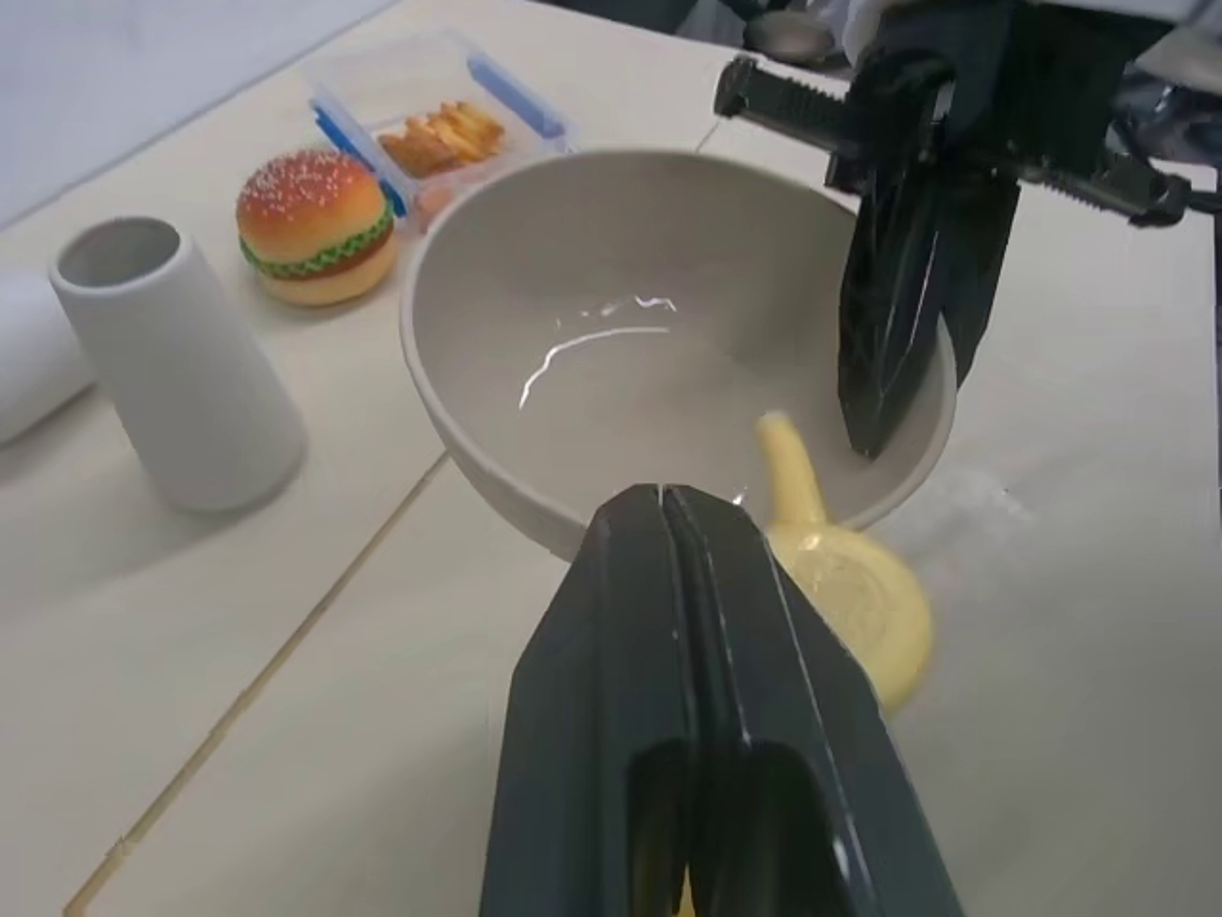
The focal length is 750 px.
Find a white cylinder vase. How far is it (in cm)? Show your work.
Location: (210, 419)
Edge pixels: (105, 224), (254, 502)
Apparent size = sqrt((254 - 105)^2 + (502 - 224)^2) = 315 px
True size: about 12.9 cm
Depth = focal length * true size / apparent size = 750 * 12.9 / 315 = 30.7 cm
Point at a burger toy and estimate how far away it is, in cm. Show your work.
Location: (316, 220)
Edge pixels: (305, 151), (327, 304)
Apparent size = sqrt((327 - 305)^2 + (304 - 151)^2) = 155 px
True size: about 8.2 cm
Depth = focal length * true size / apparent size = 750 * 8.2 / 155 = 39.7 cm
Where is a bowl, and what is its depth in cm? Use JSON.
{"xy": [613, 306], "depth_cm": 21.7}
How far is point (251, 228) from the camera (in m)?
0.395
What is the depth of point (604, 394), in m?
0.206
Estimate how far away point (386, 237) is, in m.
0.426
